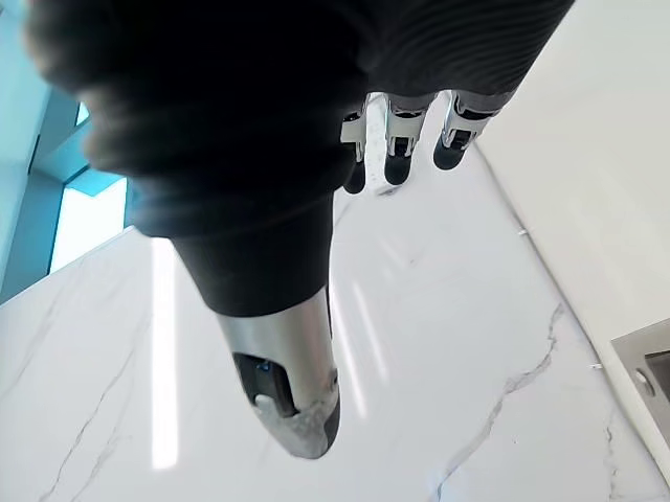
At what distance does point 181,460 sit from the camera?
0.616m

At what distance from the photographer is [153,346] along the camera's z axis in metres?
0.749

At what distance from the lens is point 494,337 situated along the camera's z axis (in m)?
0.501

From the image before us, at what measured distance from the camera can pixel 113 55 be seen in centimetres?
4.4

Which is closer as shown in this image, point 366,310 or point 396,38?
point 396,38

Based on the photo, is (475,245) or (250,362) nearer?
(250,362)

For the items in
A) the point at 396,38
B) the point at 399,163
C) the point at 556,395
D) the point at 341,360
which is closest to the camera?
the point at 396,38

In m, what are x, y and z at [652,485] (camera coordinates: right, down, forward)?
(0.402, 0.274, 0.369)

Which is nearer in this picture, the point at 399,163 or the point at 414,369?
the point at 399,163

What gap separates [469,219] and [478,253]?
70 millimetres

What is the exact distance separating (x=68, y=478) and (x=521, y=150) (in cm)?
120.8

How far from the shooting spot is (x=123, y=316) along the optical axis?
85.0 centimetres

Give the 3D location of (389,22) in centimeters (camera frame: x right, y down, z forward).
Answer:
(1.3, -4.8, 6.3)

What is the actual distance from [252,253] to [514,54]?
0.269ft

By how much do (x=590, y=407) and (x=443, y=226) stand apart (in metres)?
0.347

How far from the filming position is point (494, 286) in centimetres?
52.5

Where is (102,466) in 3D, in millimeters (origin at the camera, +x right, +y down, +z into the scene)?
(-500, 454, 695)

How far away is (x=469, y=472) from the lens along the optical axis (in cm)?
46.0

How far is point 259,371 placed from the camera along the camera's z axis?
0.078 metres

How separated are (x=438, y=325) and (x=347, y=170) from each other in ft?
1.742

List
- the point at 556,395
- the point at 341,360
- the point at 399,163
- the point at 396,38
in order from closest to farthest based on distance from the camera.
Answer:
the point at 396,38 < the point at 399,163 < the point at 556,395 < the point at 341,360

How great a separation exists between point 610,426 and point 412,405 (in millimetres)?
258

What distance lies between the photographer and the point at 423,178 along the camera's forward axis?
25.76 inches
